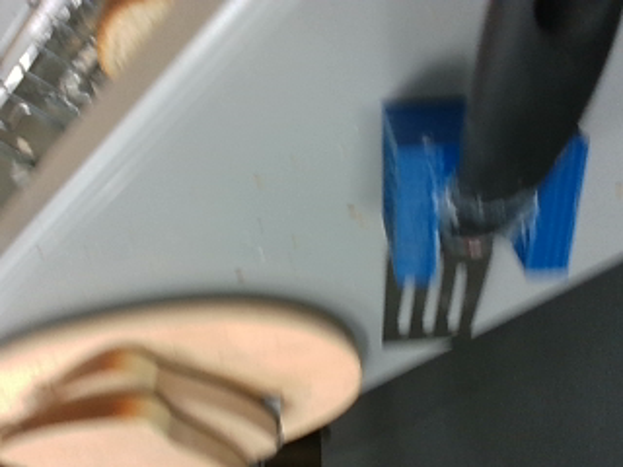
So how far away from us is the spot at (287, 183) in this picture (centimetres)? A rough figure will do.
21 centimetres
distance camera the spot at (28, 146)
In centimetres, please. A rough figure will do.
35 centimetres
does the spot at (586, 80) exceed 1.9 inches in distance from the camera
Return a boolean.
true
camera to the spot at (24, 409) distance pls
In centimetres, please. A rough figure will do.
28 centimetres
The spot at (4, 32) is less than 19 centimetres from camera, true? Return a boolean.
false
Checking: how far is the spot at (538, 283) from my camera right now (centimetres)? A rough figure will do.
26 centimetres
